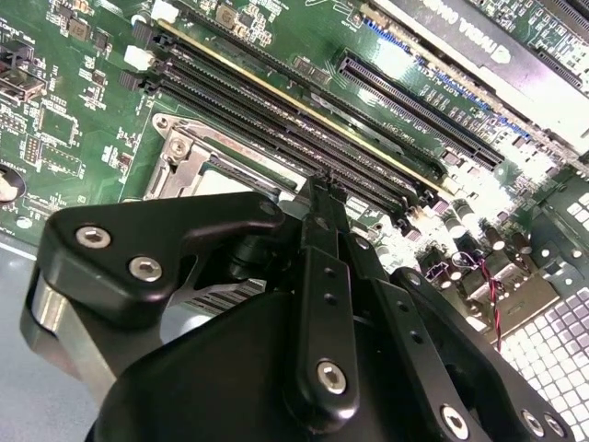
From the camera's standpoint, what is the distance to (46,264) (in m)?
0.07

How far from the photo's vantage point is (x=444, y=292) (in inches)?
9.01

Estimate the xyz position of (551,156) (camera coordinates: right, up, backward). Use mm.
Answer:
(127, 31, -177)

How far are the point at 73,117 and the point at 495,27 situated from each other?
0.18 metres

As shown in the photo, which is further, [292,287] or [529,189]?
[529,189]

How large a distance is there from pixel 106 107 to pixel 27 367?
9.29 inches

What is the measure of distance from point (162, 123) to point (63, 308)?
12.6 cm

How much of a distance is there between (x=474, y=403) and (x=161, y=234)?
0.275ft

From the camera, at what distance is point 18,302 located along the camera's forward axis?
199 mm

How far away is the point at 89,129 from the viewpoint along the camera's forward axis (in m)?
0.18

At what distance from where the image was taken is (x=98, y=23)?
5.99 inches

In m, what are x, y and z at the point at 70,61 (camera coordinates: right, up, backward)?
(-0.100, 0.071, -0.161)

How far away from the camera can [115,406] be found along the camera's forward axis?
5.2 cm

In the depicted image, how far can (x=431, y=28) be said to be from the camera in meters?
0.09

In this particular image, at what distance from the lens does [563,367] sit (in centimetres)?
16.8

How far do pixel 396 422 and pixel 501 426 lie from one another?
27 mm

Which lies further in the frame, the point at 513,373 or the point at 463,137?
the point at 463,137

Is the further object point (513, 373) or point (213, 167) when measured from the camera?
point (213, 167)

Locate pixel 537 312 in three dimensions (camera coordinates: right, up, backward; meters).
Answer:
(0.127, -0.049, -0.187)

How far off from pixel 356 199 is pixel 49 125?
16.0 cm

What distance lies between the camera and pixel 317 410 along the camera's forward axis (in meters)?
0.06

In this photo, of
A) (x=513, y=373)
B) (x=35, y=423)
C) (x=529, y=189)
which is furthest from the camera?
(x=35, y=423)

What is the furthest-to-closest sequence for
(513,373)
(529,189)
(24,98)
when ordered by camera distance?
(529,189) > (24,98) > (513,373)
